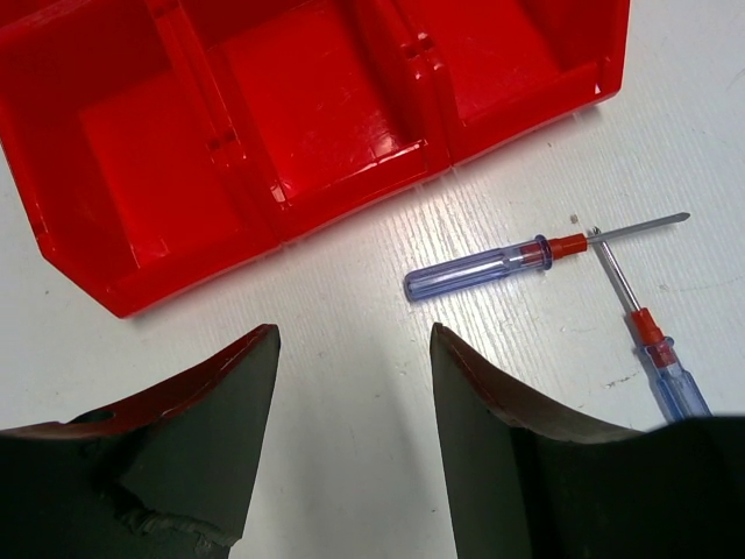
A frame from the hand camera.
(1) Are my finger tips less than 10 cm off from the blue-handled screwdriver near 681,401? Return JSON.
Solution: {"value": false}
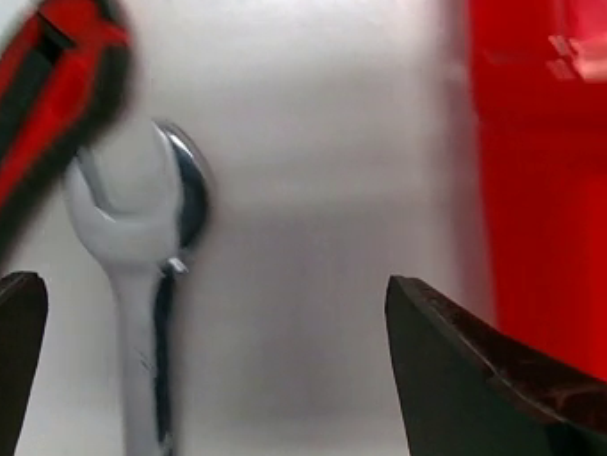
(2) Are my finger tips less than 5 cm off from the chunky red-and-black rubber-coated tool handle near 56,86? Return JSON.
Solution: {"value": false}
